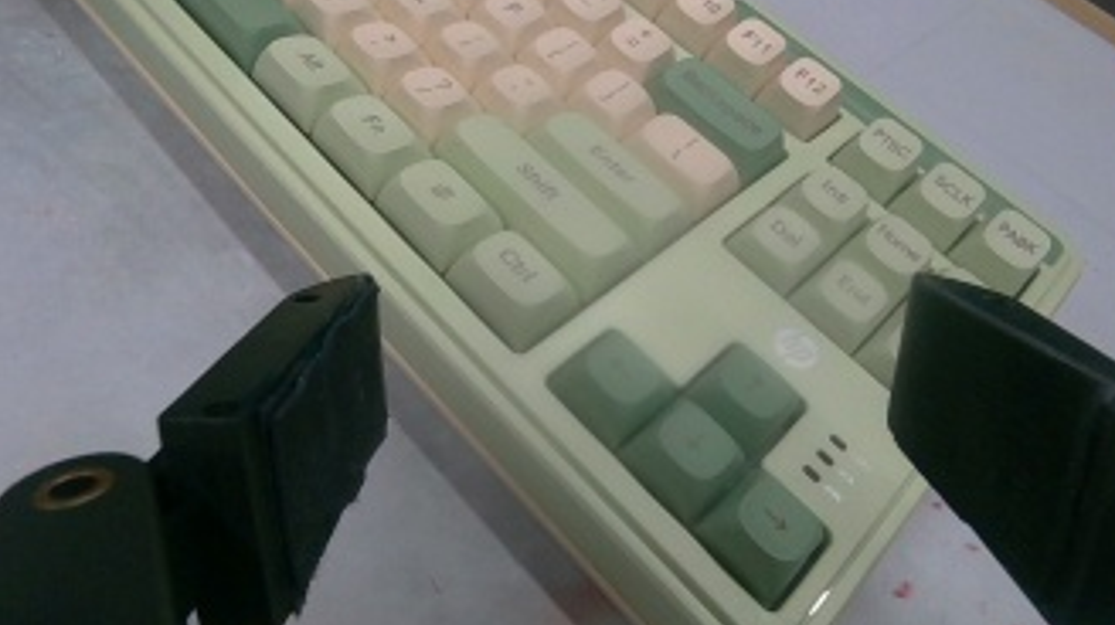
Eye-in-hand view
After a left-right mirror of this image, would the long green spacebar at x=239, y=11 sit in the right or left half?
1: right
2: left
1

Going from the bottom of the image toward the top, which do you get to later: the Ctrl key at x=504, y=276 or the long green spacebar at x=239, y=11?
1: the long green spacebar
2: the Ctrl key
1

If the Ctrl key at x=504, y=276 were nudged slightly to the right from the camera's view, would the Ctrl key at x=504, y=276 and the long green spacebar at x=239, y=11 end up closer together or further apart?
1: further apart
2: closer together
1

